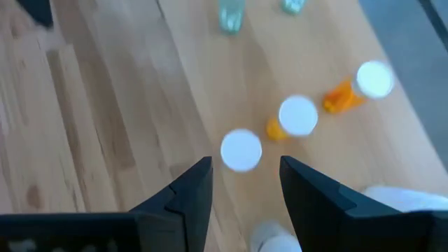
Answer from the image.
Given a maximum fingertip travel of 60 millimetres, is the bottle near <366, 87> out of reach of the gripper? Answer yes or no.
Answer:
Yes
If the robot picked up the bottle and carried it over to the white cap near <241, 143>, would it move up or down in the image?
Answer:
Down
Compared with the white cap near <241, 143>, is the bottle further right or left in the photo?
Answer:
Right
